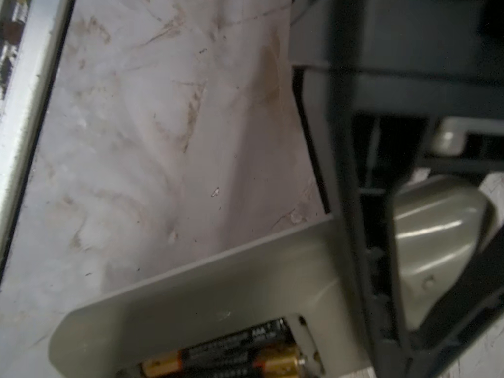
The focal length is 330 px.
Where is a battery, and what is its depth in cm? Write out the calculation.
Location: (229, 349)
Edges: (146, 376), (289, 332)
Apparent span = sqrt((289 - 146)**2 + (376 - 332)**2) = 150 px
True span ~ 4.2 cm
Depth = focal length * true span / apparent span = 330 * 4.2 / 150 = 9.2 cm
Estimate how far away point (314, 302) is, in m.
0.086
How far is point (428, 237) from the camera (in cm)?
8.2
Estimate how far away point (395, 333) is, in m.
0.082
